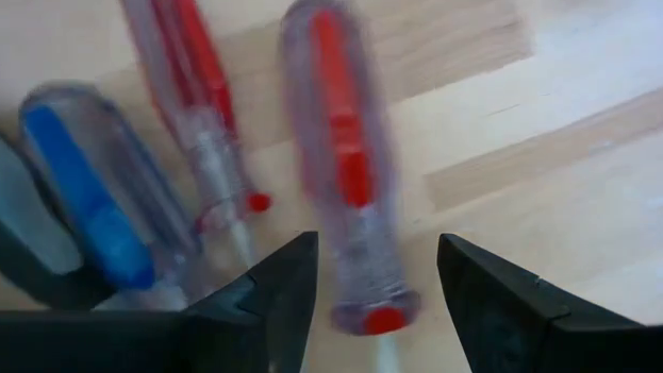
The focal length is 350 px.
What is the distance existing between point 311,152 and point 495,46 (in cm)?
8.6

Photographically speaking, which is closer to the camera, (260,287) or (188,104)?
(260,287)

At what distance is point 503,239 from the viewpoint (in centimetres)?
13.3

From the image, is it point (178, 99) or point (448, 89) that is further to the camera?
point (448, 89)

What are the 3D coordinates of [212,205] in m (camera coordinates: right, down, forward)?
(-0.040, 0.006, 0.116)

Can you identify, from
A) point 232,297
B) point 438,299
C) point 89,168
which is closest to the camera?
point 232,297

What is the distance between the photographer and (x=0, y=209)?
0.316ft

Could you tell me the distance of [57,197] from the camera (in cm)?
9.9

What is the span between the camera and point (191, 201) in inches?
4.89

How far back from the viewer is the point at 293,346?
7.9cm

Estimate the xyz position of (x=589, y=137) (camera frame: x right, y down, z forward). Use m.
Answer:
(0.104, -0.020, 0.136)

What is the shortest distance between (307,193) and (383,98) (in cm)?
4.7

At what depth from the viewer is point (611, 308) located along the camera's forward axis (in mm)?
134

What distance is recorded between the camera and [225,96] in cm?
11.2

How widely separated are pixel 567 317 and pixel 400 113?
0.092 m

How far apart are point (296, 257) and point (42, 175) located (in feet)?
0.261

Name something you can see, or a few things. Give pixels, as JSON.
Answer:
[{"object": "red-handled screwdriver", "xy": [344, 175]}]

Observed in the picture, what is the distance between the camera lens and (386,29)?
13.3 centimetres
